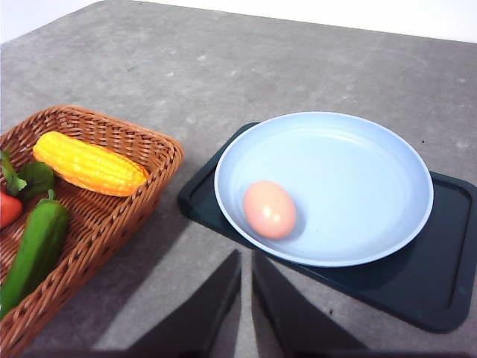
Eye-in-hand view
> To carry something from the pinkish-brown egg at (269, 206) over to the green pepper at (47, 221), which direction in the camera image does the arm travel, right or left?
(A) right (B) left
(B)
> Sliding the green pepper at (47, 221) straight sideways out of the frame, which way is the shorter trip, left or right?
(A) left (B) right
(A)
